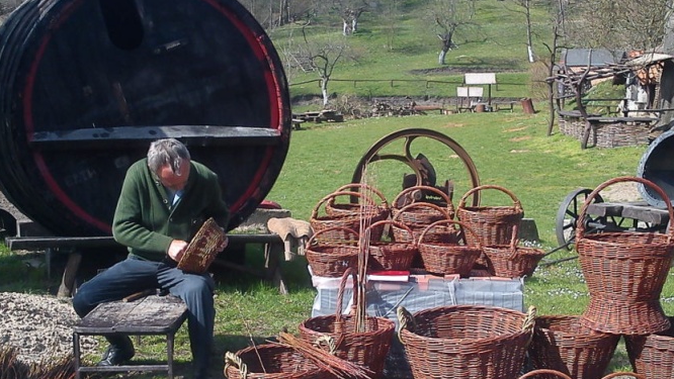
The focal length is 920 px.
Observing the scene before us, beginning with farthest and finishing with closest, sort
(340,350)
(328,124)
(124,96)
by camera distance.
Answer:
(328,124) → (124,96) → (340,350)

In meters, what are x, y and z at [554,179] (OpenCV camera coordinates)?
(4.79, -0.22, 20.28)

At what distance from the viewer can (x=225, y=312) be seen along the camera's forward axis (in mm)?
7348

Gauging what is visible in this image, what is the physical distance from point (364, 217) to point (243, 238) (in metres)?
1.66

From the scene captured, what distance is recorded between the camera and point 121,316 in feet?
17.1

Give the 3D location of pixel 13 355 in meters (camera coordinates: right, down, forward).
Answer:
(-1.87, 0.96, 5.38)

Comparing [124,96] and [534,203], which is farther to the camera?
[534,203]

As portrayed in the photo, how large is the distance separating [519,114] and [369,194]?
33295 millimetres

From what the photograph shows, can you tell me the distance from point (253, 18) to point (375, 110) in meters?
38.1

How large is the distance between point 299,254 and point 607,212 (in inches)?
138

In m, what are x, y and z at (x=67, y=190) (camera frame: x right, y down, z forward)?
(-2.22, 0.01, 7.69)

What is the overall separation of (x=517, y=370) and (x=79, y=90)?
14.8 feet

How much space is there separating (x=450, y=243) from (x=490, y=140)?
2355cm

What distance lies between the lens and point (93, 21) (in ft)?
25.6

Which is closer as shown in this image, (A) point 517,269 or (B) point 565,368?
(B) point 565,368

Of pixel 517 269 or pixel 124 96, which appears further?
pixel 124 96

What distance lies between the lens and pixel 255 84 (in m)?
8.39

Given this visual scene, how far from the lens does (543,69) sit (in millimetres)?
42017

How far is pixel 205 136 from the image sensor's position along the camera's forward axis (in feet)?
26.0

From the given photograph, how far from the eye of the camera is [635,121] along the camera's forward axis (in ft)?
80.6

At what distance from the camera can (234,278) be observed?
836 cm

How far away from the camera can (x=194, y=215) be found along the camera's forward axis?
5811mm

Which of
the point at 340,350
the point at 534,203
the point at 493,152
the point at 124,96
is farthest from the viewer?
the point at 493,152
